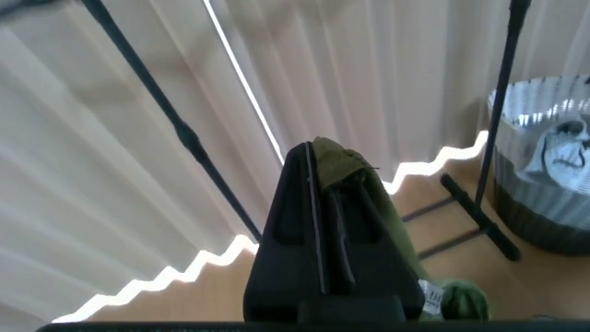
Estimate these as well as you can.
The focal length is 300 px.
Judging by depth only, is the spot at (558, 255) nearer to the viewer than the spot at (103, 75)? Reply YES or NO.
NO.
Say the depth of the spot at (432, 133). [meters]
1.165
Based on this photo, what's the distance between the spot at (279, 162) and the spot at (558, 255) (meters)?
0.957
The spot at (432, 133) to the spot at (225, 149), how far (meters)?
0.793
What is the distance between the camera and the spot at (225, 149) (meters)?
0.993
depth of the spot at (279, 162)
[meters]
1.057
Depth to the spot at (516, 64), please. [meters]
1.059
